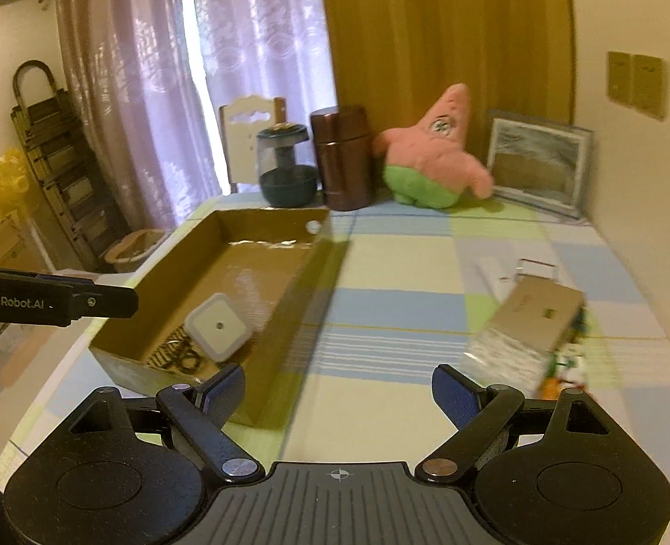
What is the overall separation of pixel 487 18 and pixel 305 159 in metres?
0.479

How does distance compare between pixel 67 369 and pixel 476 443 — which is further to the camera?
pixel 67 369

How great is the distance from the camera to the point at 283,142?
61.8 centimetres

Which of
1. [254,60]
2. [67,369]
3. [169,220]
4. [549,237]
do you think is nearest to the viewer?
[67,369]

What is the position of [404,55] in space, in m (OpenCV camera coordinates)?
(0.132, -0.419, 0.554)

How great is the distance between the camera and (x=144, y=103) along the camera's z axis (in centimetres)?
148.8

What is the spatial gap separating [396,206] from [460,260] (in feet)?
0.684

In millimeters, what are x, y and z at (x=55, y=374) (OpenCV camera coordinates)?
(-415, 145, 363)

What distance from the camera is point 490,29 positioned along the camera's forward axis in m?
0.481

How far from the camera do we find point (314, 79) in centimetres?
137.7

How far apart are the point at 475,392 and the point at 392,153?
57.0 centimetres

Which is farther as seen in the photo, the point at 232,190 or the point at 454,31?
the point at 232,190

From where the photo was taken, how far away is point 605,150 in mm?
436

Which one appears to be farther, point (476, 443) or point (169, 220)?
point (169, 220)

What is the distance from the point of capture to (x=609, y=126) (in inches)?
15.91

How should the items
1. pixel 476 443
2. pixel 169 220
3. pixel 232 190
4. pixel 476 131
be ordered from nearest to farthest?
1. pixel 476 443
2. pixel 476 131
3. pixel 232 190
4. pixel 169 220

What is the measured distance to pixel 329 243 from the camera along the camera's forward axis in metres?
0.520

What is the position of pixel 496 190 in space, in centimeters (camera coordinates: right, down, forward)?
(31.7, -16.4, 60.7)

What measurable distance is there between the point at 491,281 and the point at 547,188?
29.2 centimetres

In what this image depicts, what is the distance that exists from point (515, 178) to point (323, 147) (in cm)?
37.4

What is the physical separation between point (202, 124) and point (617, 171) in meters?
1.701

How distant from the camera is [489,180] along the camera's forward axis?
0.548m

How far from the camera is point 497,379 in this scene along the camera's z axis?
0.920 feet
